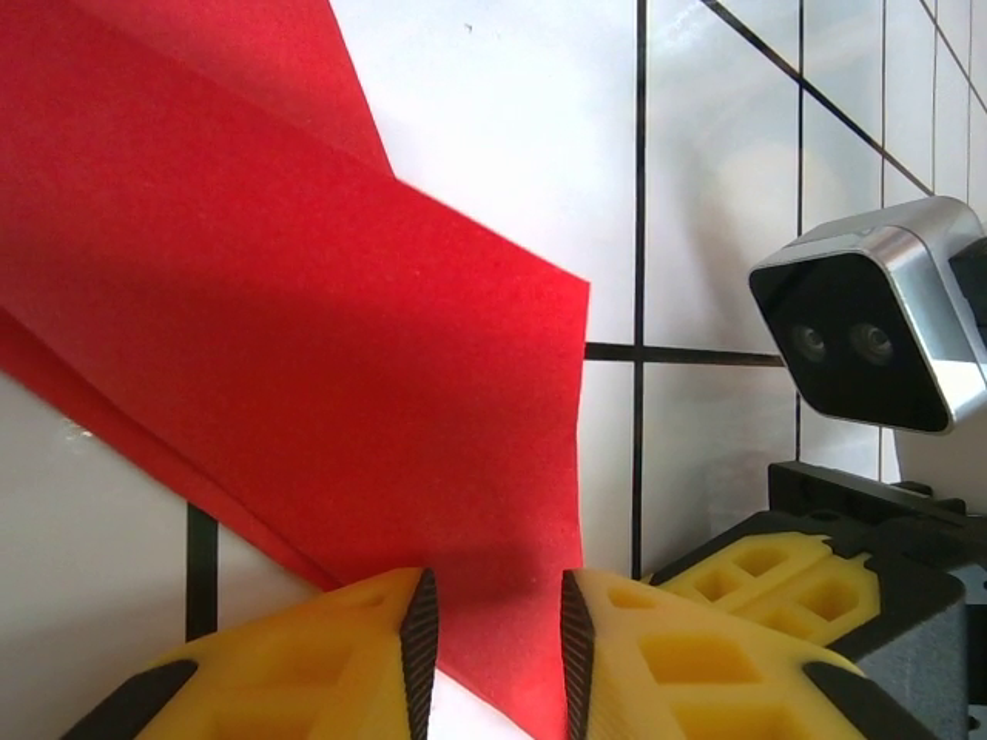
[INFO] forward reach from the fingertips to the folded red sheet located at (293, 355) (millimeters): 9
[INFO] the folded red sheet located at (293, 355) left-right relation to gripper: left
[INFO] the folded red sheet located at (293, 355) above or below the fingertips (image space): above
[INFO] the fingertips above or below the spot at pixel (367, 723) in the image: above
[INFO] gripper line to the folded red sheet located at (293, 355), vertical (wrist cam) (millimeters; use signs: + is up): +36
